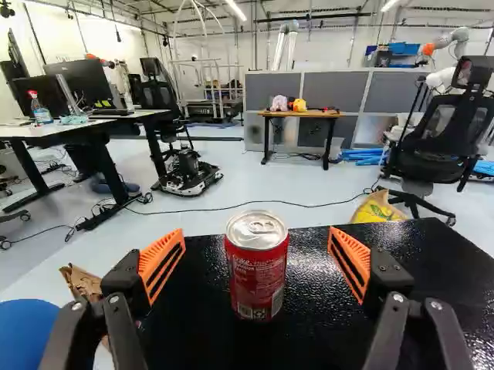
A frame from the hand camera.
(1) In this image, is the red drink can narrower than 100 millimetres? Return a boolean.
Solution: True
(2) Tell which is farther away: the brown paper bag or the red drink can.
Solution: The brown paper bag.
(3) How long is the red drink can at its longest point? Give it in millimetres.
Solution: Approx. 111 millimetres.
